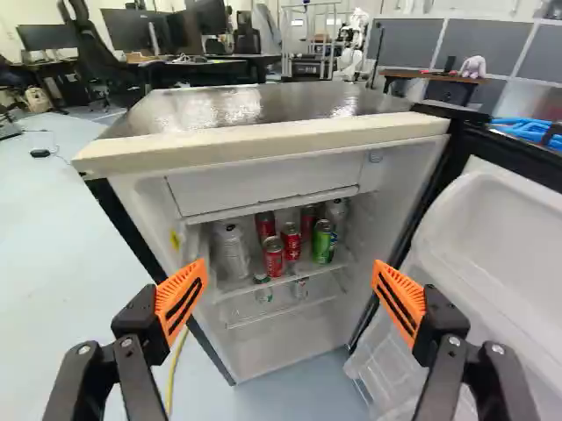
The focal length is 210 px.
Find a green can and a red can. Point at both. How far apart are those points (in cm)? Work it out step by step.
Green can: at (322, 247), depth ~ 53.7 cm
Red can: at (272, 245), depth ~ 50.9 cm
Gap in the image plane ~ 12.6 cm
Depth gap = 53.7 - 50.9 = 2.8 cm
Distance = sqrt(gap in the image plane**2 + depth gap**2) = sqrt(12.6**2 + 2.8**2) = 12.9 cm
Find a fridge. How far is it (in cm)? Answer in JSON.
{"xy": [198, 160], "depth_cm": 21.5}
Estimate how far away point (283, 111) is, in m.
0.306
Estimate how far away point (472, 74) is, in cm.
206.9
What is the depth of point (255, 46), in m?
2.473
